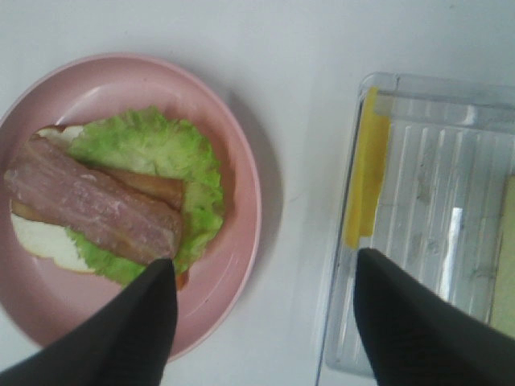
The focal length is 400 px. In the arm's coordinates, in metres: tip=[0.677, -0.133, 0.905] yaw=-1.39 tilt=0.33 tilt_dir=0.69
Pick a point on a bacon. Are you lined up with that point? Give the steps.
Bacon: at (131, 224)
Spot straight below the gripper: (290, 205)
Error right in the image ≈ -0.102 m
Error up in the image ≈ -0.012 m
Image right, in the arm's axes = (cos(yaw), sin(yaw)) = (cos(-1.39), sin(-1.39)) = (0.180, -0.984)
Image up, in the arm's axes = (-sin(yaw), cos(yaw)) = (0.984, 0.180)
Move = error right × image right + error up × image up = -0.102 × (0.180, -0.984) + (-0.012) × (0.984, 0.180) = (-0.030, 0.098) m
Goal = tip + move = (0.677, -0.133) + (-0.030, 0.098) = (0.647, -0.035) m
Length of the move = √((-0.030)² + 0.098²) = 0.102 m
Lined up (within 0.02 m)? 0.102 ≥ 0.02, so no
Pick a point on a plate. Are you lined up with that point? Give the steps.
Plate: at (47, 299)
Spot straight below the gripper: (290, 205)
Error right in the image ≈ -0.174 m
Error up in the image ≈ -0.072 m
Image right, in the arm's axes = (cos(yaw), sin(yaw)) = (cos(-1.39), sin(-1.39)) = (0.180, -0.984)
Image up, in the arm's axes = (-sin(yaw), cos(yaw)) = (0.984, 0.180)
Move = error right × image right + error up × image up = -0.174 × (0.180, -0.984) + (-0.072) × (0.984, 0.180) = (-0.102, 0.158) m
Goal = tip + move = (0.677, -0.133) + (-0.102, 0.158) = (0.575, 0.025) m
Length of the move = √((-0.102)² + 0.158²) = 0.188 m
Lined up (within 0.02 m)? 0.188 ≥ 0.02, so no
